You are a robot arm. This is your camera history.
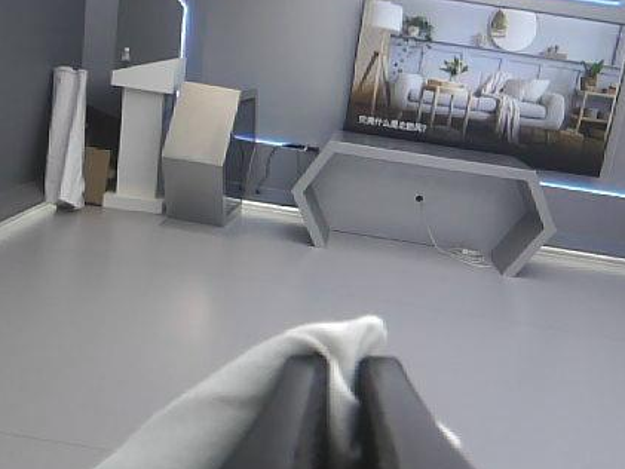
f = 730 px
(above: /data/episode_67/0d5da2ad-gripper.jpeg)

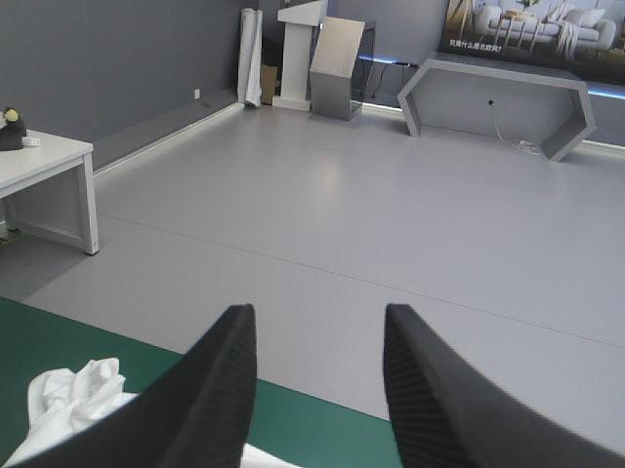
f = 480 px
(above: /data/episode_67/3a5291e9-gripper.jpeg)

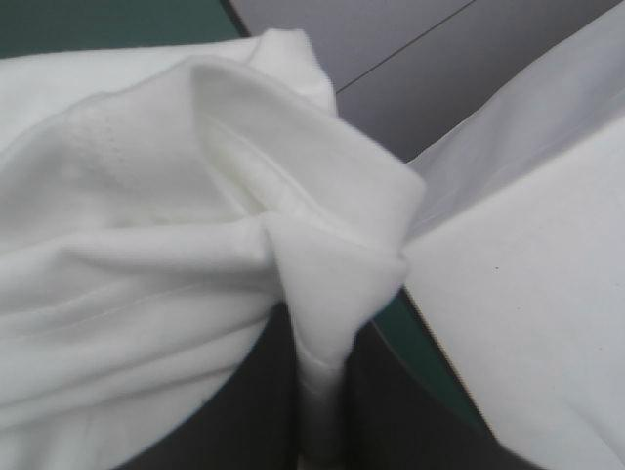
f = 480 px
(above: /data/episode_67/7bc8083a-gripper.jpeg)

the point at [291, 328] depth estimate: 0.1 m
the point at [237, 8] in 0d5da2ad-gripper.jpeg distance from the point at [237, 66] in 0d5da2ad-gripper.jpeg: 0.4 m
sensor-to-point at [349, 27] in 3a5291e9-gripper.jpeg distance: 3.3 m
